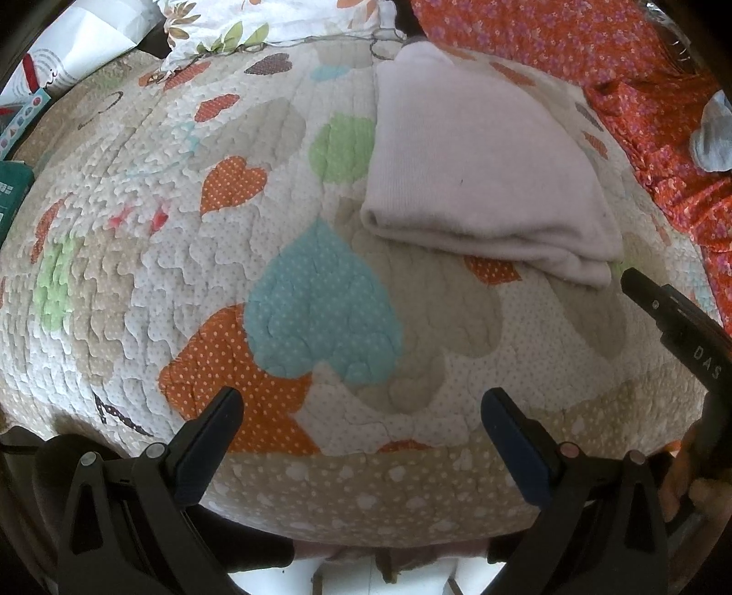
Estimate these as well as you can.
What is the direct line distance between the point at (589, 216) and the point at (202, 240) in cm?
Measured point to point, the point at (589, 216) and the point at (202, 240) are 28 centimeters apart.
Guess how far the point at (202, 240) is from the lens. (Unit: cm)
The camera is separated from the point at (202, 240) by 16 centimeters.
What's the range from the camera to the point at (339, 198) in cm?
The z-distance from the camera to the point at (339, 198) is 18 centimeters.
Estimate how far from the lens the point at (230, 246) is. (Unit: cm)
The estimated depth of the point at (230, 246) from the camera is 16 centimeters.
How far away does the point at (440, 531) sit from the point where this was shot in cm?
The point at (440, 531) sits 14 centimeters from the camera.
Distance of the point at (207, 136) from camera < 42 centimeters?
Yes
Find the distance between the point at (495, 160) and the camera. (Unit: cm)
Along the camera's viewing axis, the point at (495, 160) is 15 centimeters out.
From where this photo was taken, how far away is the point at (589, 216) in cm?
The point at (589, 216) appears at a camera distance of 16 centimeters.
